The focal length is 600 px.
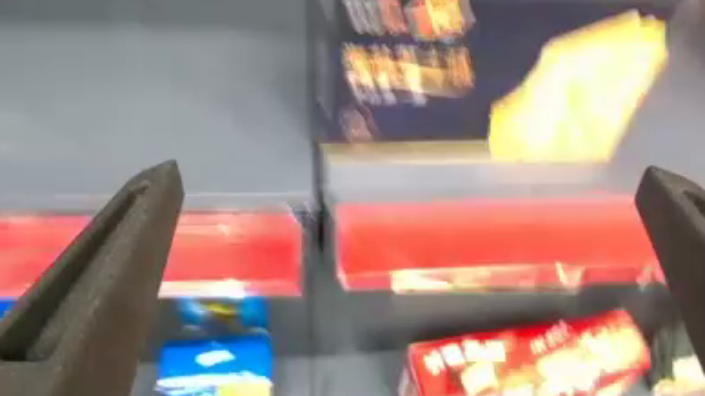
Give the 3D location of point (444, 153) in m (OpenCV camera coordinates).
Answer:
(0.045, -0.021, 0.288)

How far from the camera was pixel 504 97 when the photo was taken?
26.8cm

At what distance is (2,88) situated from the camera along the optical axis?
0.30 m

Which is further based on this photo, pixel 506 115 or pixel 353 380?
pixel 353 380

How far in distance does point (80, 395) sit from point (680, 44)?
1.266 ft

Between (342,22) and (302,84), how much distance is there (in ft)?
0.28

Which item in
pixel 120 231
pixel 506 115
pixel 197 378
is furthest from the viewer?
pixel 197 378

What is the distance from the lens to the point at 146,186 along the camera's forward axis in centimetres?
11.1

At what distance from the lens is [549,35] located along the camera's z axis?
0.800 ft

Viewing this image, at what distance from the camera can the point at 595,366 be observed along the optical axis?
52.5cm

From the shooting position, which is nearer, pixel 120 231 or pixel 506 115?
pixel 120 231

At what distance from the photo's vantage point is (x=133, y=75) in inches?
12.32

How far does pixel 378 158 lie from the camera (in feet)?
0.93

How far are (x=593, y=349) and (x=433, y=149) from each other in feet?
1.12

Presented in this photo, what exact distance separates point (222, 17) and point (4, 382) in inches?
11.68

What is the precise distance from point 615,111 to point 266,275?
182 millimetres

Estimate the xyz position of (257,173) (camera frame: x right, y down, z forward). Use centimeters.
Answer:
(-4.4, -1.1, 27.8)

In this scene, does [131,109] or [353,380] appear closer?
[131,109]

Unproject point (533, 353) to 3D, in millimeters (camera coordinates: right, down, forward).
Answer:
(162, 140, 527)

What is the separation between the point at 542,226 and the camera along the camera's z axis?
281mm

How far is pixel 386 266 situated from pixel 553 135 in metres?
0.10

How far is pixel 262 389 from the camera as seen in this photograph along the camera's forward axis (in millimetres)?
498

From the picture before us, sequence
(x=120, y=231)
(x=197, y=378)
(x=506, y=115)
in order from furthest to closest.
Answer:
(x=197, y=378), (x=506, y=115), (x=120, y=231)
